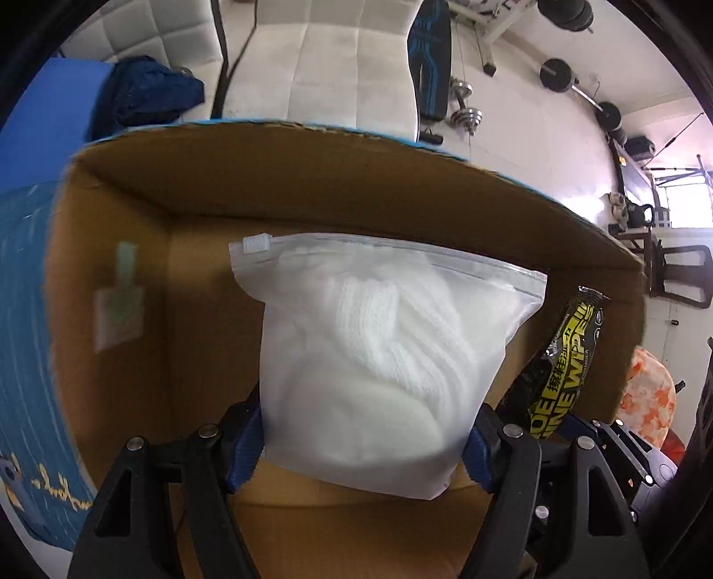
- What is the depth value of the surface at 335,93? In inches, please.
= 17.8
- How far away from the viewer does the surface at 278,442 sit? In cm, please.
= 9.3
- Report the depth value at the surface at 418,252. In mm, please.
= 87
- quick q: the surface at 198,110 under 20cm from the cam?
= no
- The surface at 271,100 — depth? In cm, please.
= 42.0
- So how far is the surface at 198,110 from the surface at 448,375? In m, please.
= 0.634
